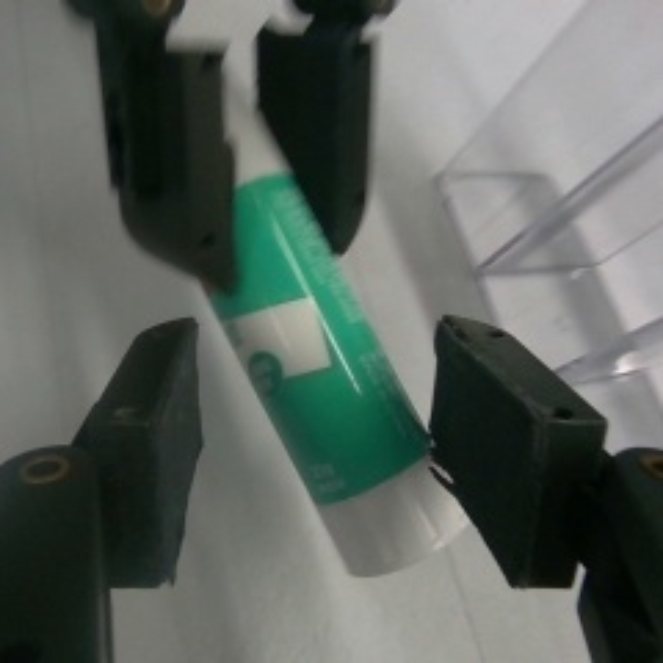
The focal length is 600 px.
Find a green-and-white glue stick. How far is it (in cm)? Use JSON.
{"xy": [299, 332], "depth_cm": 10.1}
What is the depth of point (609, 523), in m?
0.063
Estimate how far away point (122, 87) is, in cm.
9.1
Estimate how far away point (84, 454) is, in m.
0.068
